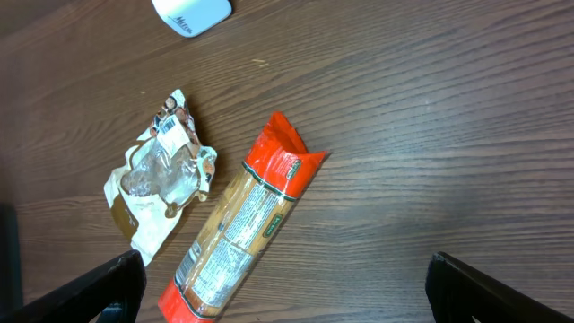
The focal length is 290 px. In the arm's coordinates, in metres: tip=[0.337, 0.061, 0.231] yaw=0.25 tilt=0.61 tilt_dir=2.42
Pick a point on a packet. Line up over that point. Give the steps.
Packet: pixel (164, 176)
Going straight down, the gripper lands at: (367, 206)
Offset right in the image: about -0.266 m
Offset up in the image: about 0.034 m
Image right, in the arm's axes = (cos(yaw), sin(yaw)) = (cos(0.25), sin(0.25)) = (0.969, 0.247)
Image up, in the arm's axes = (-sin(yaw), cos(yaw)) = (-0.247, 0.969)
Move = offset right * image right + offset up * image up = -0.266 * (0.969, 0.247) + 0.034 * (-0.247, 0.969) = (-0.266, -0.033) m
Target = tip + move = (0.337, 0.061) + (-0.266, -0.033) = (0.071, 0.028) m
Length of the move = sqrt((-0.266)^2 + (-0.033)^2) = 0.268 m
Already lined up (within 0.02 m)? 0.268 >= 0.02, so no
